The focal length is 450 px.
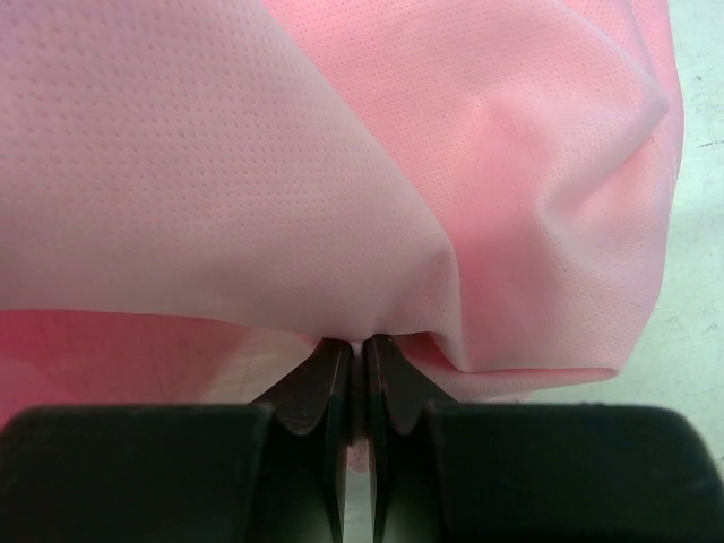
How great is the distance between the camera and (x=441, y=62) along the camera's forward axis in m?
0.150

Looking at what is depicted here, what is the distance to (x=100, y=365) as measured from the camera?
158mm

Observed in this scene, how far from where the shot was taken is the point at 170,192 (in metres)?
0.094

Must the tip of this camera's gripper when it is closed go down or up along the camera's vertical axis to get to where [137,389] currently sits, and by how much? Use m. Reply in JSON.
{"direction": "down", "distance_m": 0.024}

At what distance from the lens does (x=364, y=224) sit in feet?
0.377

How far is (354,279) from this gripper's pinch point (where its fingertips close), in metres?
0.036

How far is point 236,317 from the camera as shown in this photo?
0.119m

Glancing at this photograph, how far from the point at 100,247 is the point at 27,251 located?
1.4 centimetres

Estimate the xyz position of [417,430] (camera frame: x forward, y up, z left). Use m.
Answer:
(0.039, -0.014, -0.005)

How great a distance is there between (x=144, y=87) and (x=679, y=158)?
0.163 meters

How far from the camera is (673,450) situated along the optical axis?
0.031 meters

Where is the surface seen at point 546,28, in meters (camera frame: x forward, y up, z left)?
(0.144, 0.079, -0.061)

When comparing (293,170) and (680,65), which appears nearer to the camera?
(293,170)

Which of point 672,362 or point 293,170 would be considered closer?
point 293,170

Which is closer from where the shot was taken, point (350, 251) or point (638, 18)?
point (350, 251)

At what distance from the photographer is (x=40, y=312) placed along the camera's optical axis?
6.30 inches

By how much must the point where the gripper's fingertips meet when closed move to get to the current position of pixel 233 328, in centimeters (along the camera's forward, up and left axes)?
(0.6, -0.2, 4.1)

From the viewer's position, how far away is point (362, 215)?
0.376 feet

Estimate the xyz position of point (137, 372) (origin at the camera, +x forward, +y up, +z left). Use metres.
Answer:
(0.157, -0.036, 0.079)

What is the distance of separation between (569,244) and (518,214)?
0.065ft

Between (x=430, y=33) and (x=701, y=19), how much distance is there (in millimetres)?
96

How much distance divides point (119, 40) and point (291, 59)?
0.115 feet

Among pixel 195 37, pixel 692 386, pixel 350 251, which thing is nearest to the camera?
pixel 195 37

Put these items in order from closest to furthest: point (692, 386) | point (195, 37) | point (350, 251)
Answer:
point (195, 37), point (350, 251), point (692, 386)

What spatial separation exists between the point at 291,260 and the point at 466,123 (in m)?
0.083

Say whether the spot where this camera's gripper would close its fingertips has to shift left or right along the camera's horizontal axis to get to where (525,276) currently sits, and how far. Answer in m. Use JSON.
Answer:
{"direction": "right", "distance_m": 0.057}

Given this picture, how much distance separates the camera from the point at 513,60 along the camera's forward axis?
0.486 feet
